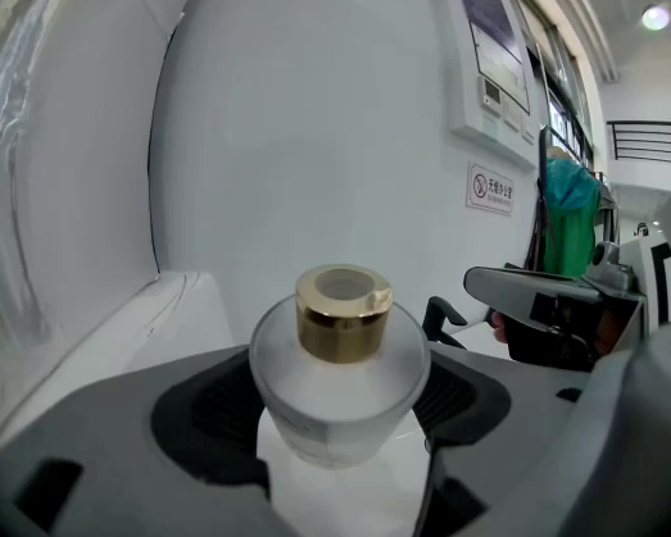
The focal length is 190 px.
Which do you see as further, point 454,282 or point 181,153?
point 454,282

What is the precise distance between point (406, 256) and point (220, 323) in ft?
1.214

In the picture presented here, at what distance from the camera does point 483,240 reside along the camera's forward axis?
1.522ft

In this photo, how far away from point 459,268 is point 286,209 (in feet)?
1.486

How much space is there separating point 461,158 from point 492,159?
14.3 centimetres

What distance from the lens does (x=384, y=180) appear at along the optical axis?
1.103 ft

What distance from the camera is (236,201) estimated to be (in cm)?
27.6

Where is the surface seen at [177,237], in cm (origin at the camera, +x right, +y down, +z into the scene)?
(-25.6, -4.5, 26.1)

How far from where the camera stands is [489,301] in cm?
13.1

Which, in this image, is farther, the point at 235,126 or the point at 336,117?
the point at 336,117

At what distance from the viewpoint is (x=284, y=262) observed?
1.077ft

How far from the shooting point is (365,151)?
0.309 metres

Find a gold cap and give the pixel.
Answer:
[344,312]

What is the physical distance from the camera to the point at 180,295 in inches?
7.51

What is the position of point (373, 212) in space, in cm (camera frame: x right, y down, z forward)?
(7.3, -10.6, 34.9)

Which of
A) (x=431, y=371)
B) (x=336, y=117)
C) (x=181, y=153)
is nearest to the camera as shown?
(x=431, y=371)

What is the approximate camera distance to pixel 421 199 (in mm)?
372

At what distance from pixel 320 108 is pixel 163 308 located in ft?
1.188
